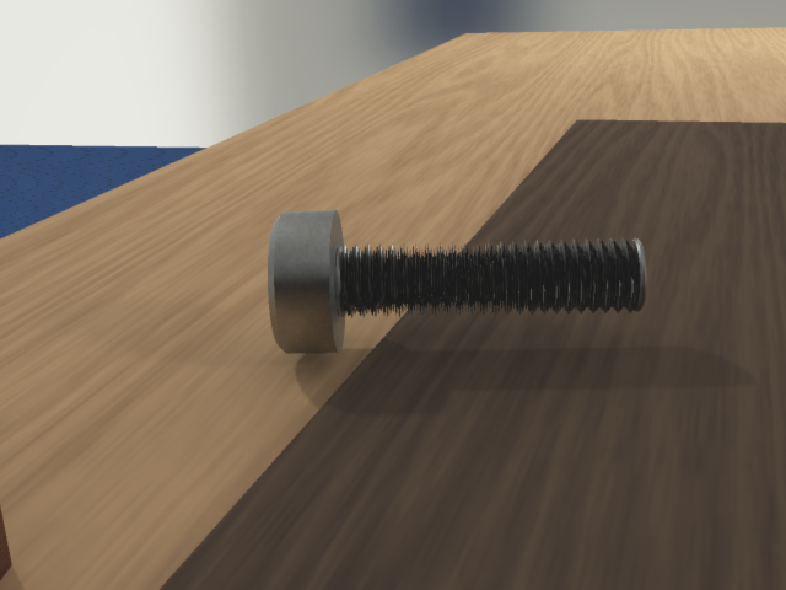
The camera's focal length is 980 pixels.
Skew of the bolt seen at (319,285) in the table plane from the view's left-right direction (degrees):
3
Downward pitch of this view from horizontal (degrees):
19
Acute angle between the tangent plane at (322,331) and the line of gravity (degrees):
23
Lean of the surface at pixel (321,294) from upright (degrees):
9
